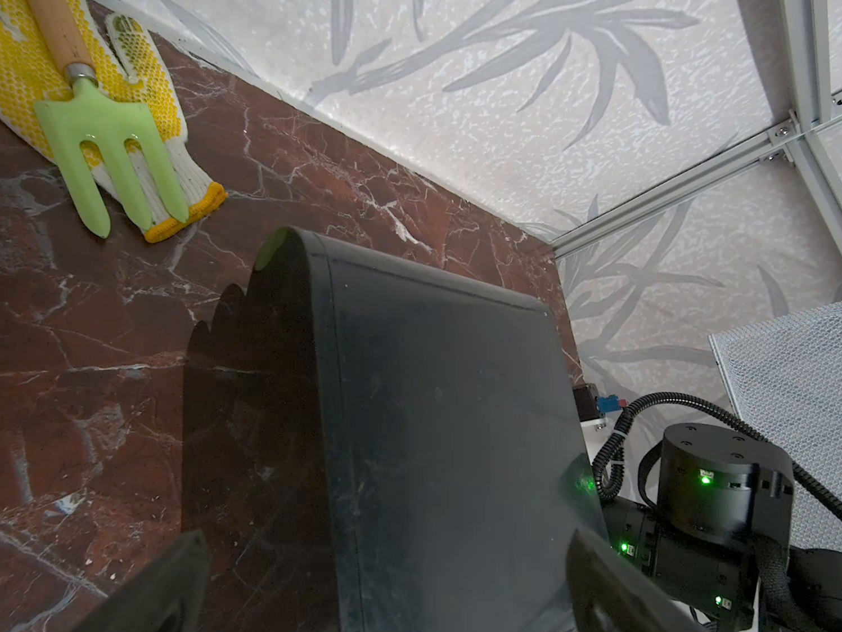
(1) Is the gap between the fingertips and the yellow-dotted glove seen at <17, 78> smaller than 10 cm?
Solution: nope
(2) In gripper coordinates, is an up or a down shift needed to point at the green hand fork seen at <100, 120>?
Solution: up
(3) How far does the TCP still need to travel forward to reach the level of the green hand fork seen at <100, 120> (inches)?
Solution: 9.4 in
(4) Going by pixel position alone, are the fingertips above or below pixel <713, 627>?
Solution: above
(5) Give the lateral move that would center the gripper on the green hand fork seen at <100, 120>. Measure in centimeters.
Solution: left 20.0 cm
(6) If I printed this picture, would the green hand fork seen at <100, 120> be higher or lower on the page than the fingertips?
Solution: higher
